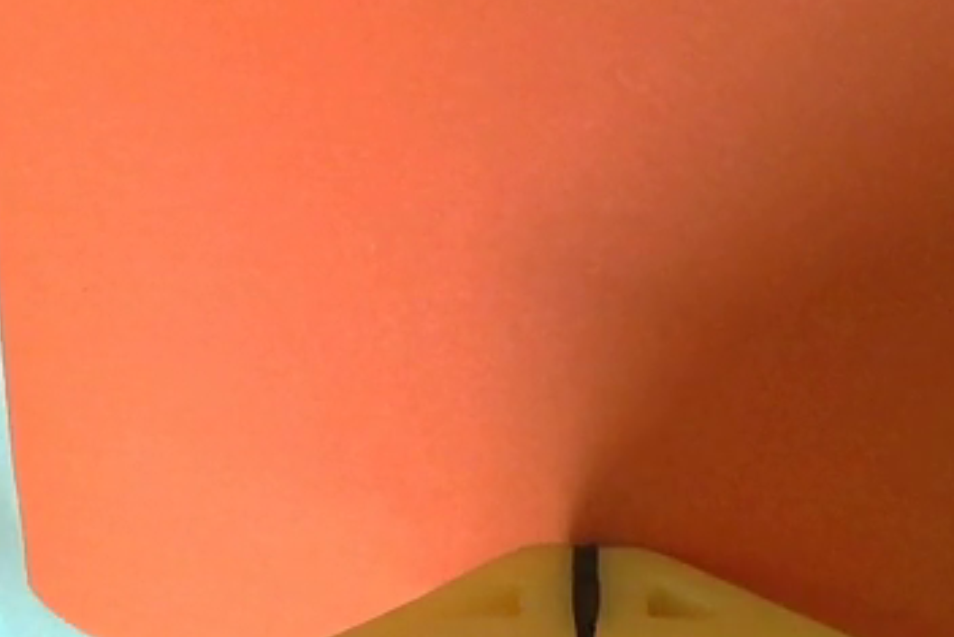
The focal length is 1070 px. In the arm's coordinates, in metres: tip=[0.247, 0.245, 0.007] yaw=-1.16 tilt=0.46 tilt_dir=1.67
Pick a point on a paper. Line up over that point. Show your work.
Paper: pixel (589, 28)
Going straight down, the gripper lands at: (597, 598)
Error right in the picture ≈ -0.001 m
Error up in the picture ≈ 0.051 m
Picture right, in the arm's axes = (cos(yaw), sin(yaw)) = (cos(-1.16), sin(-1.16)) = (0.399, -0.917)
Picture up, in the arm's axes = (-sin(yaw), cos(yaw)) = (0.917, 0.399)
Move = error right × picture right + error up × picture up = -0.001 × (0.399, -0.917) + 0.051 × (0.917, 0.399) = (0.046, 0.021) m
New position = tip + move = (0.247, 0.245) + (0.046, 0.021) = (0.293, 0.266) m
Length of the move = √(0.046² + 0.021²) = 0.051 m
Lined up before the move (within 0.02 m)? 0.051 ≥ 0.02, so no
